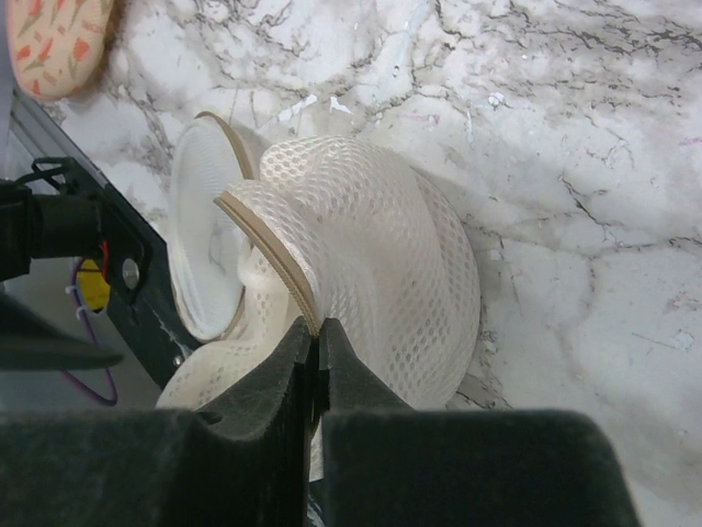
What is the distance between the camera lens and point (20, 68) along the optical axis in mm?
482

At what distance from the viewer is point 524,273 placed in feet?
0.739

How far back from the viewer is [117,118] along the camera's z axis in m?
0.451

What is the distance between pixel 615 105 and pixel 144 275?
0.393m

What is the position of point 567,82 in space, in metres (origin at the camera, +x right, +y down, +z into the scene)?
(0.093, -0.078, 0.207)

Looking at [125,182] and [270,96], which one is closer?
[270,96]

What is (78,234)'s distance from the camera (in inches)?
17.72

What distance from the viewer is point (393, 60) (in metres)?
0.260

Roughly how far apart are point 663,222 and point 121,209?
0.437m

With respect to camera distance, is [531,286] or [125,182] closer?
[531,286]

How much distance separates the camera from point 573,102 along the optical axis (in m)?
0.206

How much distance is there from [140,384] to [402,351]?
1.231ft

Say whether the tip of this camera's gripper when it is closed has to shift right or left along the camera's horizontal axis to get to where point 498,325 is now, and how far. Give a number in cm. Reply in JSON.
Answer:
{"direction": "right", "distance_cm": 8.3}

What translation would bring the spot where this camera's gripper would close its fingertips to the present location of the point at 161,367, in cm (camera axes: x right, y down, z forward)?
(-16.3, 7.5, 28.0)

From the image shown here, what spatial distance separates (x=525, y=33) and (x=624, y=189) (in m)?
0.083

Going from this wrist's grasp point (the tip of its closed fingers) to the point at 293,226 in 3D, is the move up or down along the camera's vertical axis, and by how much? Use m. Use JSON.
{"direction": "up", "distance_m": 0.030}

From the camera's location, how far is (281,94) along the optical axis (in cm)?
31.3

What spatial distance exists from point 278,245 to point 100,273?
43.5cm

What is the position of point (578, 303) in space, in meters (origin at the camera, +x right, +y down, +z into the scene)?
(0.100, 0.018, 0.211)

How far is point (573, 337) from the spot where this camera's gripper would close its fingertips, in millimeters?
128

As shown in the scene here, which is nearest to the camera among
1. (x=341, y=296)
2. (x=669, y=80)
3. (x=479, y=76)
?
(x=341, y=296)

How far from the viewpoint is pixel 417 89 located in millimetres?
252

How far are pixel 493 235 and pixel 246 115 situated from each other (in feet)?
0.654

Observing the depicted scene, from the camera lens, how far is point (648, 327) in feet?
0.642

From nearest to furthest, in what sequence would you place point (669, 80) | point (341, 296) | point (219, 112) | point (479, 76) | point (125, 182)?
1. point (341, 296)
2. point (669, 80)
3. point (479, 76)
4. point (219, 112)
5. point (125, 182)

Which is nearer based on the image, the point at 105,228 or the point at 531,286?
the point at 531,286

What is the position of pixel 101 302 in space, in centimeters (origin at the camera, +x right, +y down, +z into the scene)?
(-26.6, 4.2, 49.8)
